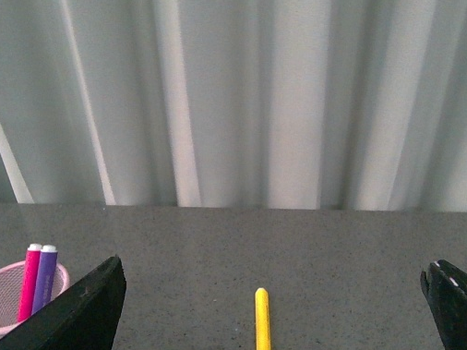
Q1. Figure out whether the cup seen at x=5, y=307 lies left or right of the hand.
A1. Left

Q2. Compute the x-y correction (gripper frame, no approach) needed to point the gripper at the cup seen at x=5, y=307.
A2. 9.6 inches left, then 8.6 inches down

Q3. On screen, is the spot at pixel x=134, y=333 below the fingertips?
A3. Yes

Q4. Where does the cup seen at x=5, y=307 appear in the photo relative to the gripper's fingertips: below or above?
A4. Below

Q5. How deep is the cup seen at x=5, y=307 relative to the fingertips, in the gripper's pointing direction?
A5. 7.1 inches

